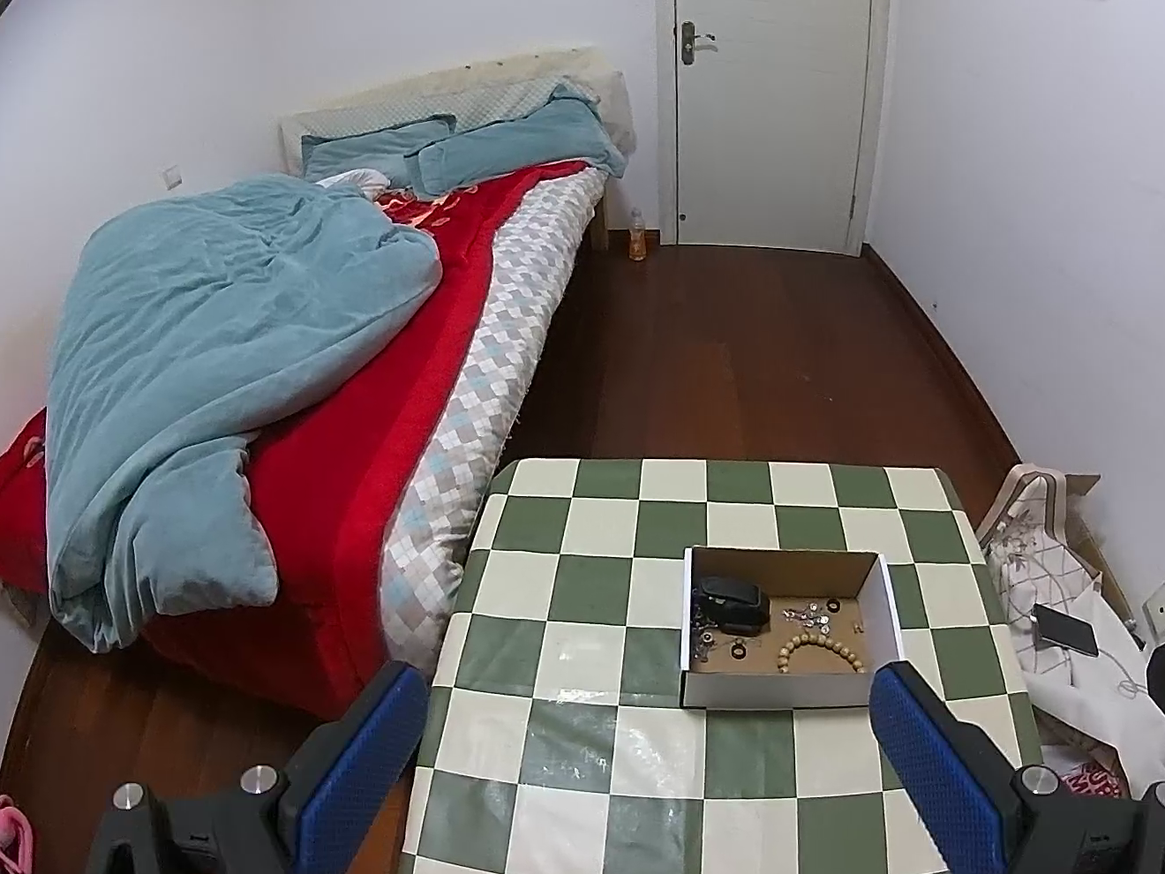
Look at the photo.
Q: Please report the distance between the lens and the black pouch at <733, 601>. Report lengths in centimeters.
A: 45.0 centimeters
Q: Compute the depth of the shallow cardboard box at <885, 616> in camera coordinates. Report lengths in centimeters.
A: 41.9 centimeters
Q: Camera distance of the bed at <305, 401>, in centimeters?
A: 61.5 centimeters
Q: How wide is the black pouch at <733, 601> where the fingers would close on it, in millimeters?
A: 65 millimeters
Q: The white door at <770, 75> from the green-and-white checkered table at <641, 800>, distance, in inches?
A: 91.7 inches
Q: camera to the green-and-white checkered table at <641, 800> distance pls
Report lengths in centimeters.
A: 37.7 centimeters
